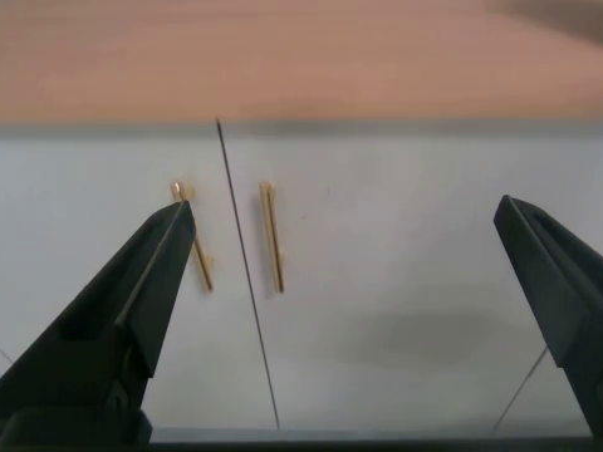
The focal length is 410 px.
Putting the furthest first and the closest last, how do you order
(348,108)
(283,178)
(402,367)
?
(402,367), (283,178), (348,108)

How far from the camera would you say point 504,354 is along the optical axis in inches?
23.65

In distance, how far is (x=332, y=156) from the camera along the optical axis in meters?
0.368

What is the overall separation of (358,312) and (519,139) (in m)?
0.289

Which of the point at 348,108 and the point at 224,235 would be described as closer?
the point at 348,108

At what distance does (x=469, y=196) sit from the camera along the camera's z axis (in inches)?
15.53

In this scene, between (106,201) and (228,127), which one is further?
(106,201)

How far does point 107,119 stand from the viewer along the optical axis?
34.3 cm

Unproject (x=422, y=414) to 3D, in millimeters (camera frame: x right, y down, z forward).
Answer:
(231, 361, 766)

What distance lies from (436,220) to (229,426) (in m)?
0.645

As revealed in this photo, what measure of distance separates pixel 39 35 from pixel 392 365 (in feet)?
2.127

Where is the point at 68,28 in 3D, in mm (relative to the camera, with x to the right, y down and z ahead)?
(-290, -247, 520)

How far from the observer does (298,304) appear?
528 millimetres

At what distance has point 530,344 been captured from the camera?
578 millimetres

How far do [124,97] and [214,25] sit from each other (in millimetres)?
222

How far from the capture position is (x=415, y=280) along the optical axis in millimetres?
487

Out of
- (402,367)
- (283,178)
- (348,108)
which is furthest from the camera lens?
(402,367)

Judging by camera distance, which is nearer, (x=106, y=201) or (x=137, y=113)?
(x=137, y=113)

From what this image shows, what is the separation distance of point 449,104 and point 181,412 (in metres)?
0.730

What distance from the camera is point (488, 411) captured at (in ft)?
2.444

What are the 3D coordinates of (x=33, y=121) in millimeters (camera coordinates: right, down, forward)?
(-223, -87, 347)

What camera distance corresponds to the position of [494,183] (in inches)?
15.07

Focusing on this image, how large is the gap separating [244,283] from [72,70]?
0.284 metres
